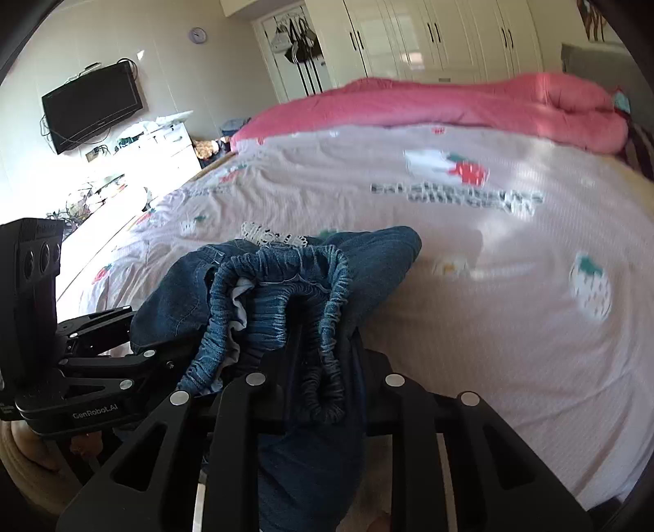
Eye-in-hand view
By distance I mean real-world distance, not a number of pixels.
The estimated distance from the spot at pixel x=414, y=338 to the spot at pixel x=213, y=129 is 267.2 centimetres.
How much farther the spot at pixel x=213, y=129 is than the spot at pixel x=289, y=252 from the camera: 195.0 centimetres.
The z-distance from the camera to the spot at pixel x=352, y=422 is 8.5 centimetres.
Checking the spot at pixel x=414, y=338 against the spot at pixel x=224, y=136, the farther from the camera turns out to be the spot at pixel x=224, y=136.
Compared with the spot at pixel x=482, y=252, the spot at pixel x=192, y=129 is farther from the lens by 162.3 centimetres.
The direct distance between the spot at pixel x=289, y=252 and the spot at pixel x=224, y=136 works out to 261.8 centimetres.
